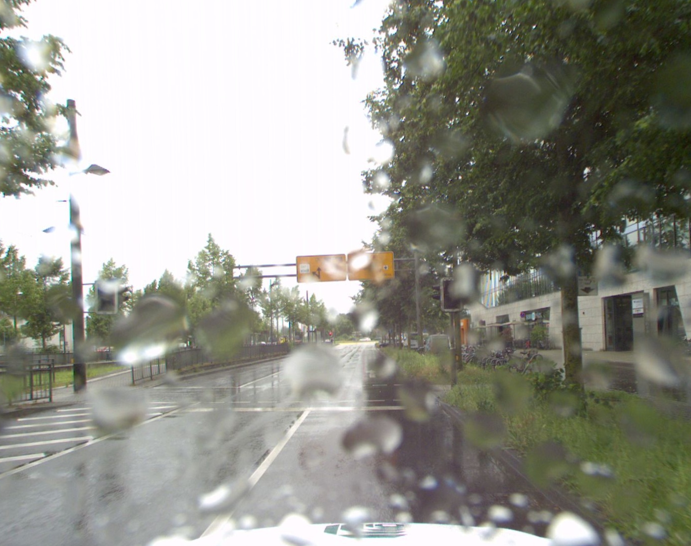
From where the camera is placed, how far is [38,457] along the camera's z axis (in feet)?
20.8

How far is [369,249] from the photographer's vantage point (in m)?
38.1

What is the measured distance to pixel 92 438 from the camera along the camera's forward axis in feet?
25.1

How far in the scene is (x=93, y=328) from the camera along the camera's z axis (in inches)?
2265

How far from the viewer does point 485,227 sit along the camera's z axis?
17.2 metres

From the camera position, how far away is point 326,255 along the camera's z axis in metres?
32.5

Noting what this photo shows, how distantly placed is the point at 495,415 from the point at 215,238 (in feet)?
76.3

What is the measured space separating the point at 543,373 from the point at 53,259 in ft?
174

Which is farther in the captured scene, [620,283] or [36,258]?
[36,258]

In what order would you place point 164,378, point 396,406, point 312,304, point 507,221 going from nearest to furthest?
point 507,221 → point 396,406 → point 164,378 → point 312,304

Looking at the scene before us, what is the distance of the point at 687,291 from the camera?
2425 cm

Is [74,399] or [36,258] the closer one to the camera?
[74,399]

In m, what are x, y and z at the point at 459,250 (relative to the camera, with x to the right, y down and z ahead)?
(4.02, -0.72, 17.36)

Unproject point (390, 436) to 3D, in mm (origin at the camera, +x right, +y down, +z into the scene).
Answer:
(2987, 10610, 30903)

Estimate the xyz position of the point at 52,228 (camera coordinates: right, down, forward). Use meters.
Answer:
(-8.82, -1.24, 15.27)

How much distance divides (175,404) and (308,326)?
6078cm

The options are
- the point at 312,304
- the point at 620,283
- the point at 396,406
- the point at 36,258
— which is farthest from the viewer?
the point at 312,304

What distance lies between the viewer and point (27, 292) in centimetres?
2911

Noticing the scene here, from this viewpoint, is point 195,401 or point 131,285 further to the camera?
point 131,285

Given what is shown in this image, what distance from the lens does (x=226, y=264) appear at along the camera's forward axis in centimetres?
2807

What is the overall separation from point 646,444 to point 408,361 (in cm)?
1846

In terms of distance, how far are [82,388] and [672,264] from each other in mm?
27652

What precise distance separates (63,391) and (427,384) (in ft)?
37.4
